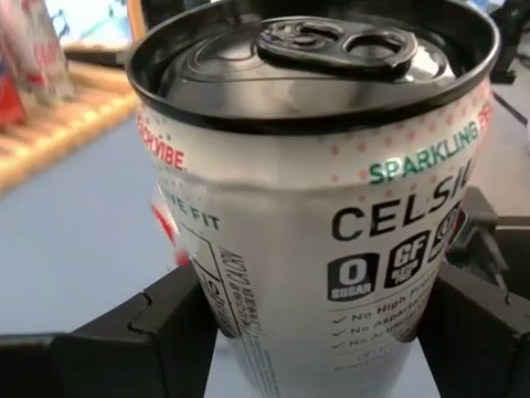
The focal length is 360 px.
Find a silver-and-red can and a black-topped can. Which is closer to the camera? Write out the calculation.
Silver-and-red can: pixel (25, 18), depth: about 40.8 cm
Black-topped can: pixel (303, 180), depth: about 4.6 cm
Depths: 4.6 < 40.8
Closer to the camera: black-topped can
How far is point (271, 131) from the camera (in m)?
0.043
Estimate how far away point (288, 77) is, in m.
0.060
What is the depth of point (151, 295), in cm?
7.4
